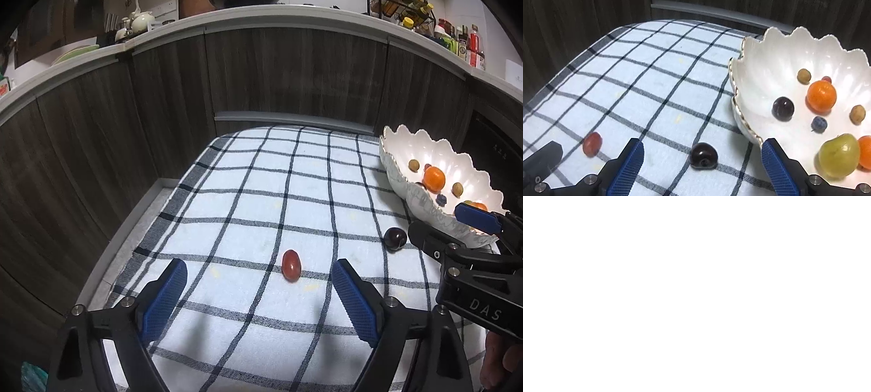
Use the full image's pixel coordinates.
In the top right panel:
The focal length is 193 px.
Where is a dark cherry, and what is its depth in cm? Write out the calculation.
Location: (703, 155)
Opposite edges: (689, 156), (718, 155)
Size in the image = √((718 − 689)² + (156 − 155)²) = 29 px
Physical size ≈ 2.9 cm
Distance from the camera = focal length × physical size ÷ size in the image = 193 × 2.9 ÷ 29 = 19.3 cm
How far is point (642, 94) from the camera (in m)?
0.260
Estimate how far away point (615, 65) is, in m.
0.303
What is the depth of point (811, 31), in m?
0.547
